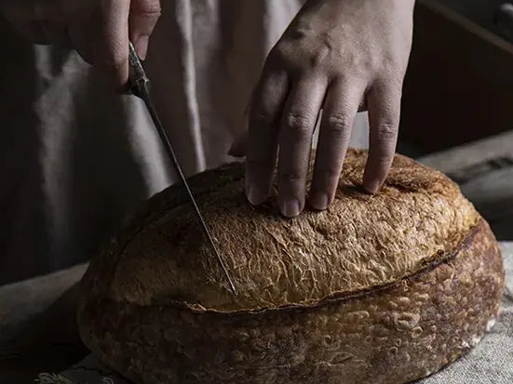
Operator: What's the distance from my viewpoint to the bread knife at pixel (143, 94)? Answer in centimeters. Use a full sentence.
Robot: The bread knife at pixel (143, 94) lies at roughly 91.0 cm from the camera.
